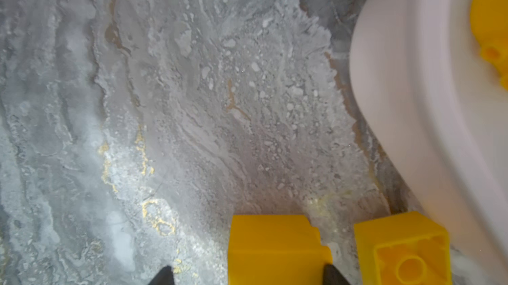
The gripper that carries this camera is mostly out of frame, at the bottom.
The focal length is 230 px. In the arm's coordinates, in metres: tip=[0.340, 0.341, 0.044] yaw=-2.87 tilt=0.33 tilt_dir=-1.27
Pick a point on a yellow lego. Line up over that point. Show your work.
Yellow lego: pixel (274, 267)
Where the gripper would land: (243, 279)
Offset right in the picture ≈ 0.012 m
Offset up in the picture ≈ 0.007 m
Picture right, in the arm's axes = (cos(yaw), sin(yaw)) = (cos(-2.87), sin(-2.87)) = (-0.963, -0.268)
Picture up, in the arm's axes = (-sin(yaw), cos(yaw)) = (0.268, -0.963)
Move = offset right * picture right + offset up * picture up = 0.012 * (-0.963, -0.268) + 0.007 * (0.268, -0.963) = (-0.010, -0.010) m
New position = tip + move = (0.340, 0.341) + (-0.010, -0.010) = (0.330, 0.331) m
Length of the move = sqrt((-0.010)^2 + (-0.010)^2) = 0.014 m
Lined up before the move (within 0.02 m)? 0.014 < 0.02, so yes
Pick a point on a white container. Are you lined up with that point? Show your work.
White container: pixel (428, 127)
Where the gripper would land: (243, 279)
Offset right in the picture ≈ 0.042 m
Offset up in the picture ≈ 0.060 m
Picture right, in the arm's axes = (cos(yaw), sin(yaw)) = (cos(-2.87), sin(-2.87)) = (-0.963, -0.268)
Picture up, in the arm's axes = (-sin(yaw), cos(yaw)) = (0.268, -0.963)
Move = offset right * picture right + offset up * picture up = 0.042 * (-0.963, -0.268) + 0.060 * (0.268, -0.963) = (-0.024, -0.069) m
New position = tip + move = (0.340, 0.341) + (-0.024, -0.069) = (0.316, 0.272) m
Length of the move = sqrt((-0.024)^2 + (-0.069)^2) = 0.073 m
Lined up (within 0.02 m)? 0.073 >= 0.02, so no
